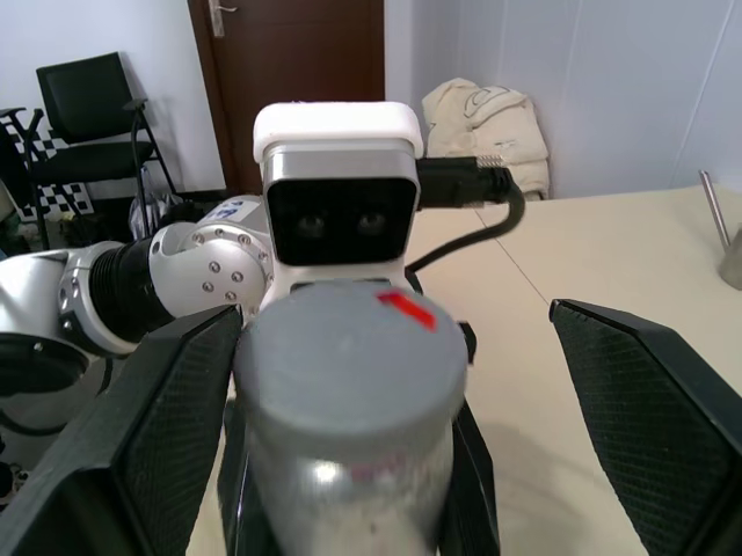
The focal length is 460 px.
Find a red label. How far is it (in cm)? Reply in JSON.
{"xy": [402, 304], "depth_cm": 9.7}
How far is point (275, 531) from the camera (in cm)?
8.1
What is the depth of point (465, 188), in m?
0.136
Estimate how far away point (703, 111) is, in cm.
72.3
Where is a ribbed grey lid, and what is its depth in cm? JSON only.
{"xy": [351, 367], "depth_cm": 7.8}
